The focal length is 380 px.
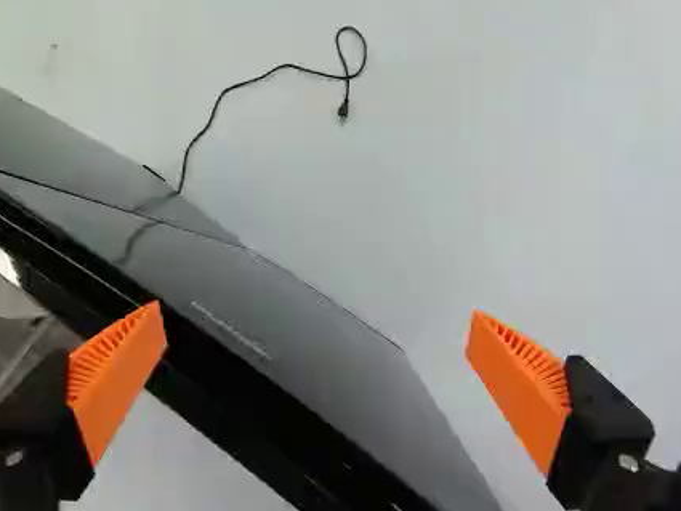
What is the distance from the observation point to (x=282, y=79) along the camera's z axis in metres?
1.078

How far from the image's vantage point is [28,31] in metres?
1.142

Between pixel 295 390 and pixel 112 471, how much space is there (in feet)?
3.312

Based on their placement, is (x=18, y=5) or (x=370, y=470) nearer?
(x=370, y=470)

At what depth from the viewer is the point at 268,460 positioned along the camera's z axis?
20.1 cm

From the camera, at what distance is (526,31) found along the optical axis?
1040 millimetres

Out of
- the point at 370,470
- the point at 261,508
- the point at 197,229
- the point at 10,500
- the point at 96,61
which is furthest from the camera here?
the point at 96,61

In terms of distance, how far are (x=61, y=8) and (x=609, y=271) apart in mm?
1791

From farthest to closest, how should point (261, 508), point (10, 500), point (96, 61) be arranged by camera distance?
point (96, 61)
point (261, 508)
point (10, 500)

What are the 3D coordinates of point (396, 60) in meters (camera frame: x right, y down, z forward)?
(0.159, -0.553, 1.062)

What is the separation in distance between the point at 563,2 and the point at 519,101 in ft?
1.034

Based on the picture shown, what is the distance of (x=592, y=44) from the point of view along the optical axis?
1026mm

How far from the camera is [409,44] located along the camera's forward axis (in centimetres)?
106.2

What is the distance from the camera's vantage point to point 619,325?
97.9cm

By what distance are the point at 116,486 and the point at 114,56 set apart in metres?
1.210

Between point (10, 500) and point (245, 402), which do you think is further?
point (245, 402)

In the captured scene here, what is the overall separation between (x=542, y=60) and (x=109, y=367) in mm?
1236

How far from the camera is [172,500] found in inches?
36.93

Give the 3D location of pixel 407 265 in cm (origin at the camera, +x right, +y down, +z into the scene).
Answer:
(17.6, 2.5, 102.2)

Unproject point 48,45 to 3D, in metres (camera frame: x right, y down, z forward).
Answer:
(-0.936, -0.673, 1.134)

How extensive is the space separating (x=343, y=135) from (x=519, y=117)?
47.2 centimetres

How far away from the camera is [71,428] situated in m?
0.113
